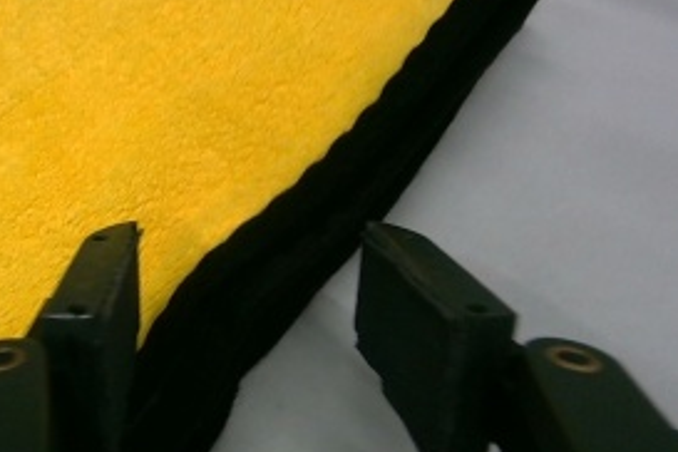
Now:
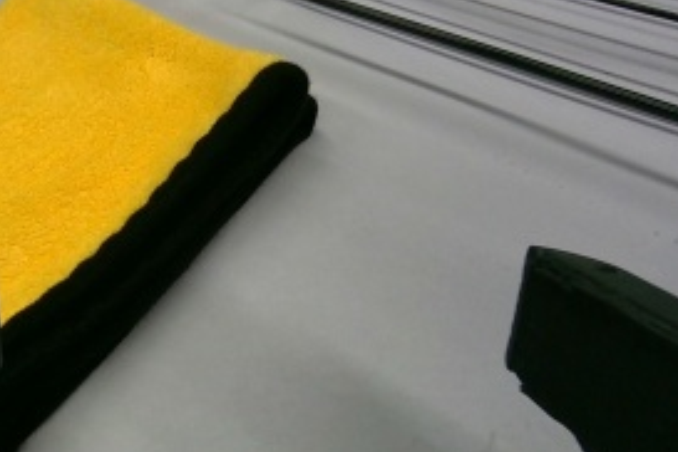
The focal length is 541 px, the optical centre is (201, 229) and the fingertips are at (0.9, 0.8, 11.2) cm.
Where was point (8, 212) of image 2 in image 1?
[190, 109]
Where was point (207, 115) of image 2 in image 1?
out of view
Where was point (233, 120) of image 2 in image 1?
[471, 1]
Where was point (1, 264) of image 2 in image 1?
[194, 169]
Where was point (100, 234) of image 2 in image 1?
[320, 134]
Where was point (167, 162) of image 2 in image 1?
[387, 52]
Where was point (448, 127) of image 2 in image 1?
out of view
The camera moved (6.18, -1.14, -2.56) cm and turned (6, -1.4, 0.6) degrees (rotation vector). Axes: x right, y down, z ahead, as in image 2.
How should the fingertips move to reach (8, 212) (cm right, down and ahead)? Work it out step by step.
Match in image 1: (190, 109)
Lens distortion: small
Corrected for the turn = (190, 109) rotated by (-6, 1.4, -0.6) degrees = (202, 167)
Parallax in x = 202 − 8 = 194 px
Pixels from centre = 202 − 201 = 1 px
Depth = (focal length × move right − pixels from centre × move ahead) ÷ parallax = (541 × 6.18 − 1 × (-2.56)) ÷ 194 = (3343.38 − (-2.56)) ÷ 194 = 3345.94 ÷ 194 = 17.2 cm
Right of the camera = (x − centre x) × depth ÷ focal length = (8 − 201) × 17.2 ÷ 541 = -6.1 cm
Down from the camera = (y − centre y) × depth ÷ focal length = (212 − 229) × 17.2 ÷ 541 = -0.5 cm
Offset = (right, down, depth) − fingertips = (-6.1, -0.5, 17.2) − (0.9, 0.8, 11.2) = (-7.0, -1.3, 6.0) cm
Is that point where the fingertips would close? no
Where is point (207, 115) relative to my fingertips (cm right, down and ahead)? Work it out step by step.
Match in image 1: out of view, so can't triangulate
Depth ≈ 17.9 cm
Right of the camera = (x − centre x) × depth ÷ focal length = (207 − 201) × 17.9 ÷ 541 = 0.2 cm
Down from the camera = (y − centre y) × depth ÷ focal length = (115 − 229) × 17.9 ÷ 541 = -3.8 cm
Offset = (right, down, depth) − fingertips = (0.2, -3.8, 17.9) − (0.9, 0.8, 11.2) = (-0.7, -4.6, 6.7) cm
Is that point where the fingertips would close? no
